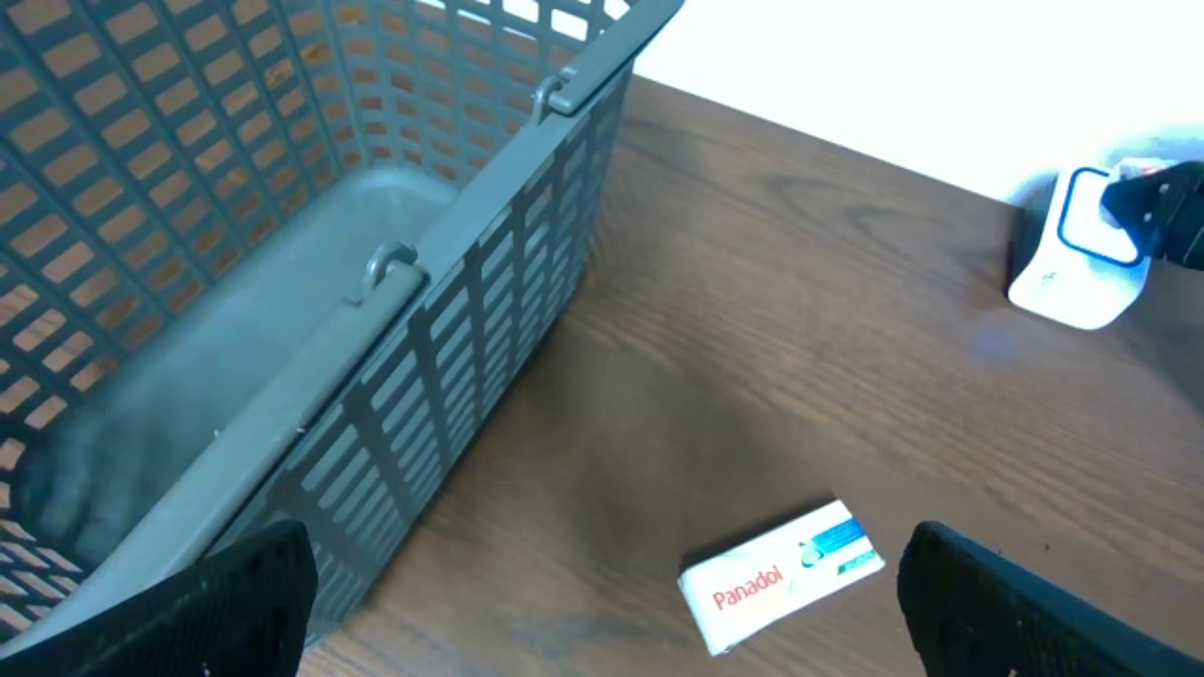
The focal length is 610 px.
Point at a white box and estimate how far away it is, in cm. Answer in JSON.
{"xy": [809, 557], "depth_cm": 39.7}
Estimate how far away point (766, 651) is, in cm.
38.9
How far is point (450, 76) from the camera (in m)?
0.432
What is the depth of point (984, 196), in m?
0.640
